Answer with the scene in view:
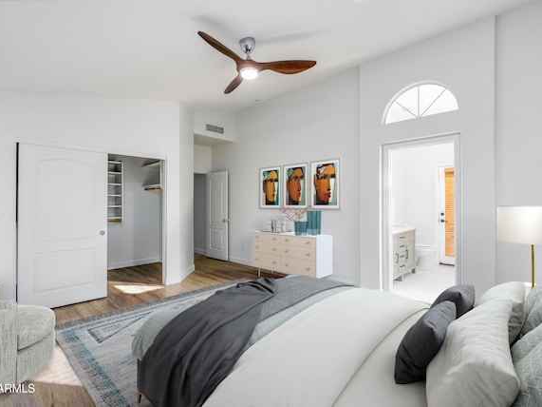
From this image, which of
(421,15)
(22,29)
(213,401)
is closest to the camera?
(213,401)

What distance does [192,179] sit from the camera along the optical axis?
17.8ft

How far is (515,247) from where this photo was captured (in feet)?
9.93

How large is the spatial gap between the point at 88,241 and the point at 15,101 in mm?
1758

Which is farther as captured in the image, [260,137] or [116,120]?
[260,137]

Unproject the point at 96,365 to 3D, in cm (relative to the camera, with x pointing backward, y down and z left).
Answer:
(-230, 123, 133)

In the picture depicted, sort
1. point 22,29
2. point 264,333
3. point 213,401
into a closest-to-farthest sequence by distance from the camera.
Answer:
point 213,401
point 264,333
point 22,29

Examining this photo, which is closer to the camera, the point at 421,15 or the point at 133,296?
the point at 421,15

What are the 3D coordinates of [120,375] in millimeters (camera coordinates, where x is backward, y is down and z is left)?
(-2180, 1231, 1084)

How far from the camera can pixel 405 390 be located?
1131 mm

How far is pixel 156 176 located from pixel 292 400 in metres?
5.69

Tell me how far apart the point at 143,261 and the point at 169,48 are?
14.4 ft

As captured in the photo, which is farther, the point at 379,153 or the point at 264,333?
the point at 379,153

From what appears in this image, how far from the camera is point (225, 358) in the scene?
53.7 inches

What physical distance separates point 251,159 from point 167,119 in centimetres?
176

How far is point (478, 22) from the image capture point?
3.15m

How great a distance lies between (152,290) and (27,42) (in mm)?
3134

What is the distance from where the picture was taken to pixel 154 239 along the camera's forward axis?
20.4ft

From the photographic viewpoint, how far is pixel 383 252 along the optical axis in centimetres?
393

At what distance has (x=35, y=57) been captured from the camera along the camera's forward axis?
2737 millimetres

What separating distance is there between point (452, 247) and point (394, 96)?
2231mm

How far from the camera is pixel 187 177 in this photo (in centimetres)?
519

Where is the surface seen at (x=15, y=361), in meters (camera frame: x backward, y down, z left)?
(-2.03, 1.06, 1.71)
